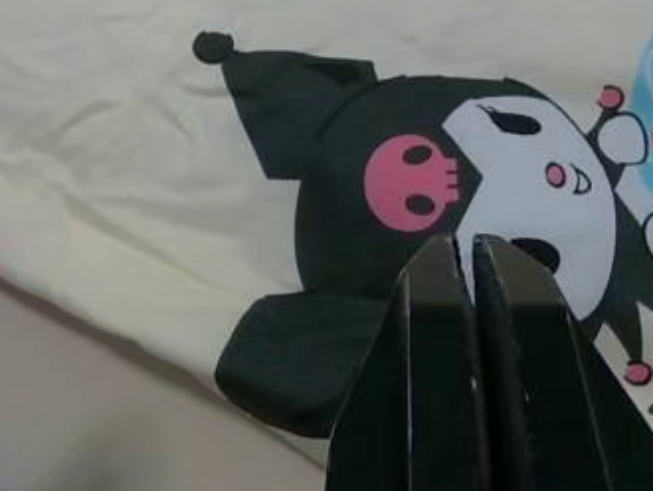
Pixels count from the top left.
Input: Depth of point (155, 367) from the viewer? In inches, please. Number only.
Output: 13.8
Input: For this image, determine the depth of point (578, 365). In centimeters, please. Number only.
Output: 7.9
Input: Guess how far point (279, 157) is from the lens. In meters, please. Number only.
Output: 0.345
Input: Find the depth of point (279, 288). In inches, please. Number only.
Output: 13.2
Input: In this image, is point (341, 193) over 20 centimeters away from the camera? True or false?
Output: True
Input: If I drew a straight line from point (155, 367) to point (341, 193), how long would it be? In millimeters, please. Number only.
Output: 106
